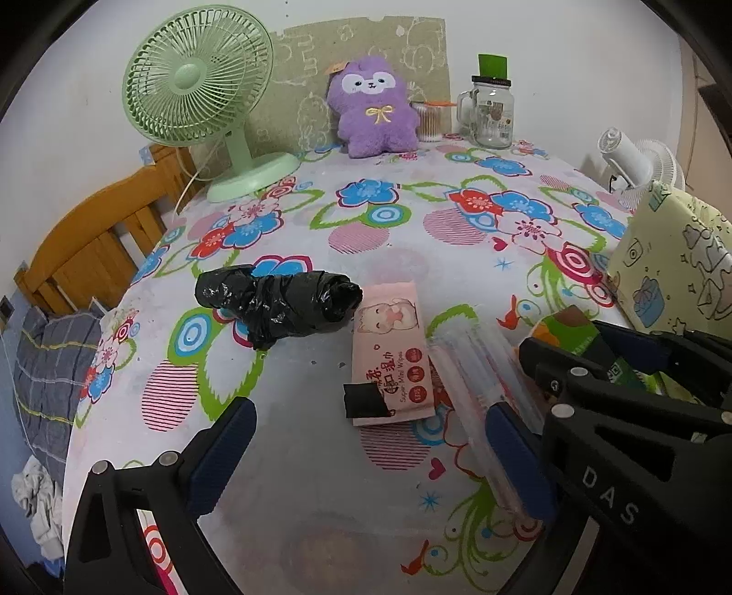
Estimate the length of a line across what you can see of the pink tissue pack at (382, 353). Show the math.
True size ≈ 3.9 cm
Endpoints: (352, 356), (427, 349)
Size in the image = √((427 − 352)² + (356 − 349)²) = 75 px
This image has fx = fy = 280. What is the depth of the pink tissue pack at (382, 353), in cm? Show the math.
Distance = focal length × true size / size in the image = 280 × 3.9 / 75 = 14.6 cm
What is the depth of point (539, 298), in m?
0.169
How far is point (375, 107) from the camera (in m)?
0.352
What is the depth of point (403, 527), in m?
0.096
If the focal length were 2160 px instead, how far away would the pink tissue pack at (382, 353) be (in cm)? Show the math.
Distance = focal length × true size / size in the image = 2160 × 3.9 / 75 = 112.3 cm
